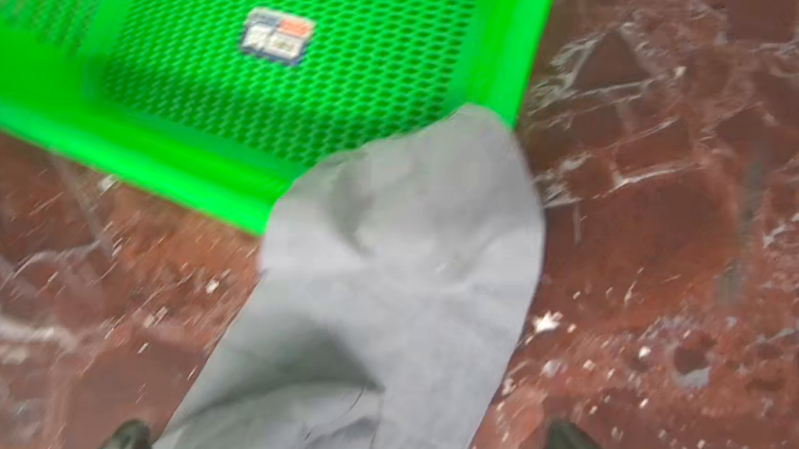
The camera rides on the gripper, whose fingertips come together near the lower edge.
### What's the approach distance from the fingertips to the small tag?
about 12.7 in

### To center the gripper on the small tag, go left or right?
left

